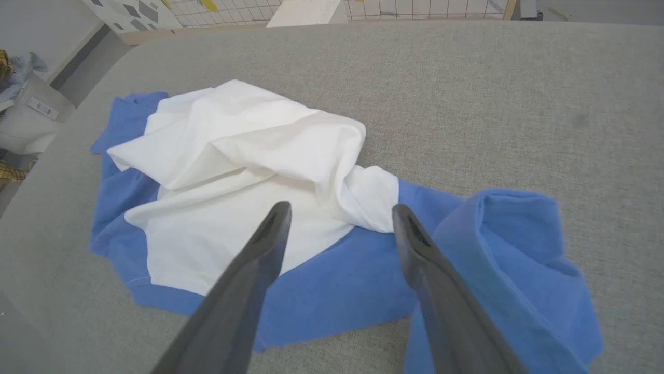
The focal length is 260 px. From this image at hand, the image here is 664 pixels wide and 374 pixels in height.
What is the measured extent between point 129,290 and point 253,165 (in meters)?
0.174

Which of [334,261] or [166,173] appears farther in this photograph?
[166,173]

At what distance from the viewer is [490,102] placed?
0.221m

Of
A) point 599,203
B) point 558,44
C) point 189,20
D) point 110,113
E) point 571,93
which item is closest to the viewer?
point 599,203

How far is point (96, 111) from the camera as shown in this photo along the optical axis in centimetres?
41.4

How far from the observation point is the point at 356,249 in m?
0.185

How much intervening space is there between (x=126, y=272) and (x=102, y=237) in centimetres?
4.8

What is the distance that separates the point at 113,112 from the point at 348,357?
0.439 m

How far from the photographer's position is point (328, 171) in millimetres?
183

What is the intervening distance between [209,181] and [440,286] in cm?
22.3

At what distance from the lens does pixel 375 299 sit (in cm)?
17.0

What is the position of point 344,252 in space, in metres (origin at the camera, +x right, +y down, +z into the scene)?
(0.010, 0.048, 0.186)

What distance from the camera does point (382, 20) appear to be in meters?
0.799

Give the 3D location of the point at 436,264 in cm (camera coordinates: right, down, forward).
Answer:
(3.1, 2.4, 7.7)

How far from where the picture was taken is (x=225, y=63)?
0.363 meters

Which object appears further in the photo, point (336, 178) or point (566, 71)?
point (566, 71)

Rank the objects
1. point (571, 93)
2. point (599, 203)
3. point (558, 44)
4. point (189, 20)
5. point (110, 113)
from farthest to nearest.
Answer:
1. point (189, 20)
2. point (110, 113)
3. point (558, 44)
4. point (571, 93)
5. point (599, 203)

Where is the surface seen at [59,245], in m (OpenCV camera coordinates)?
(-0.330, 0.072, 0.297)

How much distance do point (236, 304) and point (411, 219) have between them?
6.3 centimetres

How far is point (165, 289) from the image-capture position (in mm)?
223

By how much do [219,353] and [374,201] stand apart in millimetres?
139

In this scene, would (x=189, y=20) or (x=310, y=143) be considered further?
(x=189, y=20)

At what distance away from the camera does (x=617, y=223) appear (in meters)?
0.157
